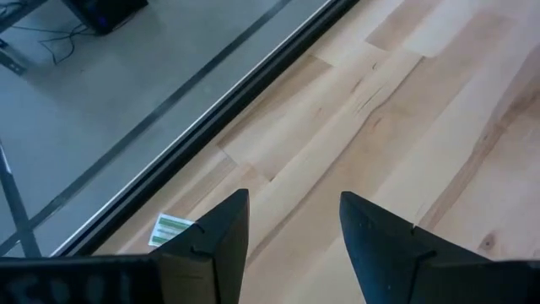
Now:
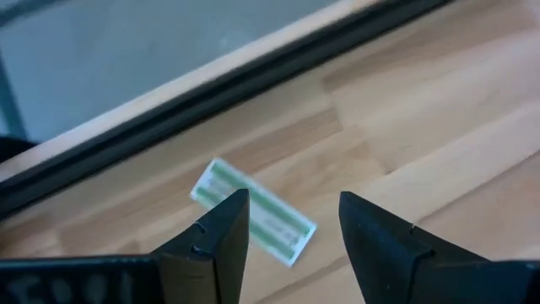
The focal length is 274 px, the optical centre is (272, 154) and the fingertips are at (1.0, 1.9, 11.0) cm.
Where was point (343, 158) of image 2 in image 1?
[241, 181]
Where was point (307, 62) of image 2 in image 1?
[206, 137]
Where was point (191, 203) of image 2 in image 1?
[150, 249]
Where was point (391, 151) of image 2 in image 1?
[270, 165]
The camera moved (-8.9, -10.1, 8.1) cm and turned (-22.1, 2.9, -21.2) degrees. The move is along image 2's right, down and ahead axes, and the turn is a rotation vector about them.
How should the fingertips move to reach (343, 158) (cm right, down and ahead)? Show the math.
Match in image 1: (241, 181)
Lens distortion: small
With the camera's turn undone = (241, 181) rotated by (22.1, -2.9, 21.2) degrees = (237, 58)
Parallax in x = 237 − 343 = -106 px
Pixels from centre = 237 − 272 = -35 px
Depth = (focal length × move right − pixels from centre × move ahead) / parallax = (274 × (-8.9) − (-35) × 8.1) / (-106) = (-2438.6 − (-283.5)) / (-106) = -2155.1 / (-106) = 20.3 cm
Right of the camera = (x − centre x) × depth / focal length = (343 − 272) × 20.3 / 274 = 5.3 cm
Down from the camera = (y − centre y) × depth / focal length = (158 − 154) × 20.3 / 274 = 0.3 cm
From the fingertips = (right, down, depth) − fingertips = (5.3, 0.3, 20.3) − (1.0, 1.9, 11.0) = (4.3, -1.6, 9.3) cm
Is that point where the fingertips would close? no
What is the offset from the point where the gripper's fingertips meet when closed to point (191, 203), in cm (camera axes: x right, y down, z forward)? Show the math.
Match in image 1: (150, 249)
Lens distortion: small
With the camera's turn undone = (150, 249) rotated by (22.1, -2.9, 21.2) degrees = (129, 91)
Parallax in y = 91 − 203 = -112 px
Pixels from centre = 91 − 154 = -63 px
Depth = (focal length × move down − pixels from centre × move ahead) / parallax = (274 × (-10.1) − (-63) × 8.1) / (-112) = (-2767.4 − (-510.3)) / (-112) = -2257.1 / (-112) = 20.2 cm
Right of the camera = (x − centre x) × depth / focal length = (191 − 272) × 20.2 / 274 = -6.0 cm
Down from the camera = (y − centre y) × depth / focal length = (203 − 154) × 20.2 / 274 = 3.6 cm
From the fingertips = (right, down, depth) − fingertips = (-6.0, 3.6, 20.2) − (1.0, 1.9, 11.0) = (-7.0, 1.7, 9.2) cm
Is that point where the fingertips would close? no
